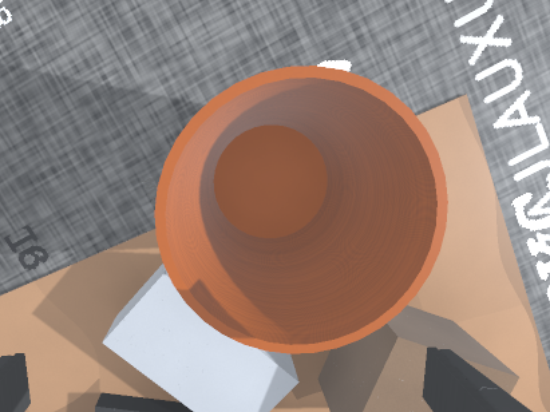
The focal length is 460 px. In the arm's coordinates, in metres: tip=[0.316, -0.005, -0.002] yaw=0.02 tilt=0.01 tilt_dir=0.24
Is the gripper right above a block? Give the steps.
Block: pixel (198, 360)
Going straight down, the gripper lands at: (225, 325)
Gap right in the image ≈ -0.012 m
Gap up in the image ≈ -0.043 m
Image right, in the arm's axes = (cos(yaw), sin(yaw)) = (cos(0.02), sin(0.02)) = (1.000, 0.020)
Image up, in the arm's axes = (-sin(yaw), cos(yaw)) = (-0.020, 1.000)
Move = gap right * image right + gap up * image up = -0.012 * (1.000, 0.020) + (-0.043) * (-0.020, 1.000) = (-0.011, -0.043) m
Target = tip + move = (0.316, -0.005) + (-0.011, -0.043) = (0.305, -0.048) m
Distance to move = sqrt((-0.011)^2 + (-0.043)^2) = 0.044 m
Lined up (within 0.02 m)? 0.044 >= 0.02, so no
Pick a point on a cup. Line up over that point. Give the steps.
Cup: pixel (301, 209)
Going straight down, the gripper lands at: (225, 325)
Gap right in the image ≈ 0.037 m
Gap up in the image ≈ 0.019 m
Image right, in the arm's axes = (cos(yaw), sin(yaw)) = (cos(0.02), sin(0.02)) = (1.000, 0.020)
Image up, in the arm's axes = (-sin(yaw), cos(yaw)) = (-0.020, 1.000)
Move = gap right * image right + gap up * image up = 0.037 * (1.000, 0.020) + 0.019 * (-0.020, 1.000) = (0.037, 0.020) m
Target = tip + move = (0.316, -0.005) + (0.037, 0.020) = (0.353, 0.015) m
Distance to move = sqrt(0.037^2 + 0.020^2) = 0.042 m
Lined up already (within 0.02 m)? 0.042 >= 0.02, so no
